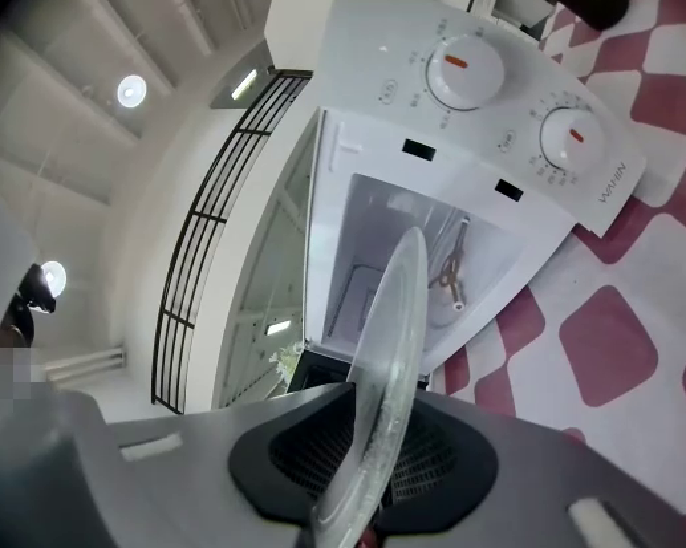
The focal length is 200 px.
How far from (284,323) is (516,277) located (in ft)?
15.877

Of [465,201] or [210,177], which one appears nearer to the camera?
[465,201]

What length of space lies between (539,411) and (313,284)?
258 mm

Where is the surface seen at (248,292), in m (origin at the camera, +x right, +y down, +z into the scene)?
(-1.458, 0.270, 2.985)

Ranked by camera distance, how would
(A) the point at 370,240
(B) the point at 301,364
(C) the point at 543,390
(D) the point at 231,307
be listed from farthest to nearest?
(D) the point at 231,307, (A) the point at 370,240, (B) the point at 301,364, (C) the point at 543,390

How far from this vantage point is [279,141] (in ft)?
8.484

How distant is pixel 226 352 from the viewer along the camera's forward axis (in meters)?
2.598

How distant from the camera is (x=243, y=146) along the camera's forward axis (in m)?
2.833

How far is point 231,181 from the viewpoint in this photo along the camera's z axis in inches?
110.29

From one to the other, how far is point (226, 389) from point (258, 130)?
4.285 metres

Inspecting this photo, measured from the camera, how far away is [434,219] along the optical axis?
1.263 feet

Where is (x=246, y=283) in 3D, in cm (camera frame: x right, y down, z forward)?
(-136.8, 11.7, 272.7)

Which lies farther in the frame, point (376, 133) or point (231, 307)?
point (231, 307)

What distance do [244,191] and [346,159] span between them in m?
2.931

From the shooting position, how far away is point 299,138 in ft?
8.490

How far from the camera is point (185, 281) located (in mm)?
2740

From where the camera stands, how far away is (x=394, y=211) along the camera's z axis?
0.403 meters

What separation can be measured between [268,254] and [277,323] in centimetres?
186.2

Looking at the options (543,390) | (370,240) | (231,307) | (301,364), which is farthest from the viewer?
(231,307)

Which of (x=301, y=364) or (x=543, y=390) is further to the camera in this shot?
(x=301, y=364)

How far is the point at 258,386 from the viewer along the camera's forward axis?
4.080 metres

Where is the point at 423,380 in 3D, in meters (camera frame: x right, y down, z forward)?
(0.151, 0.201, 0.328)

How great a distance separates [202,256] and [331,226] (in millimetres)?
3332
